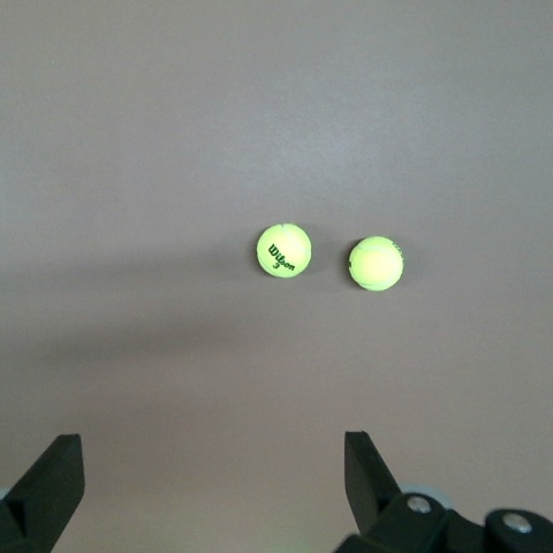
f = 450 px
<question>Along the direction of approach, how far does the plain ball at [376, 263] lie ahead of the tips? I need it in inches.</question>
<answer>14.8 inches</answer>
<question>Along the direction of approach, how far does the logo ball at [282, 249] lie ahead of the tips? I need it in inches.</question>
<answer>14.7 inches</answer>
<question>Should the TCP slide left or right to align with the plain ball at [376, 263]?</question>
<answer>Right</answer>
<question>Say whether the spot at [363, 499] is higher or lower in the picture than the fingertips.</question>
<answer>Lower</answer>
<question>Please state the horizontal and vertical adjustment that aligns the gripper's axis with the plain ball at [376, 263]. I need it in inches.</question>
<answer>Right: 6.8 inches, then up: 1.4 inches</answer>
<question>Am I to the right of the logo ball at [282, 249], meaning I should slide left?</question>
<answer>No</answer>
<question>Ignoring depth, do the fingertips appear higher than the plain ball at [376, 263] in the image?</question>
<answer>No</answer>
